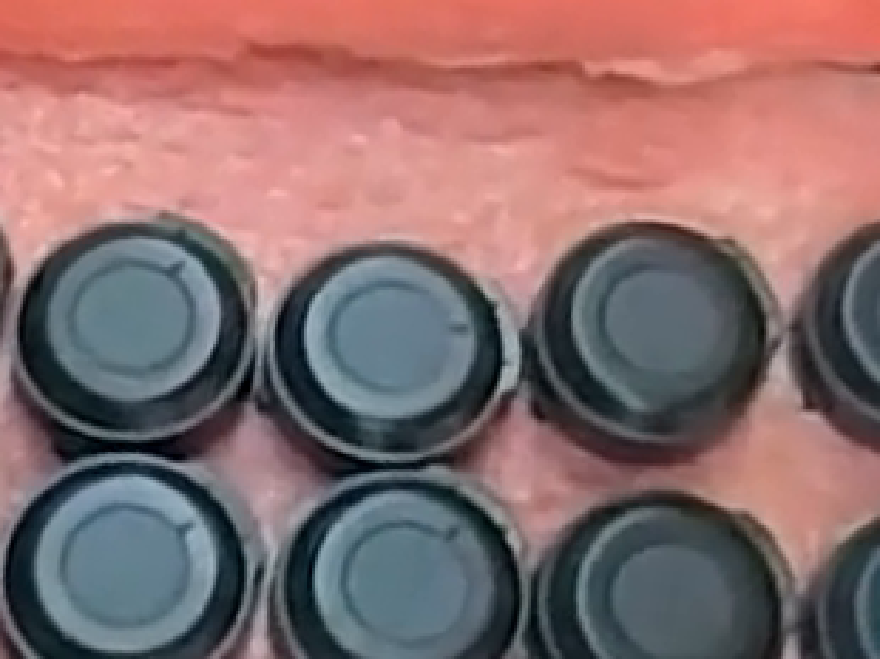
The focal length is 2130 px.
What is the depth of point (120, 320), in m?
0.257
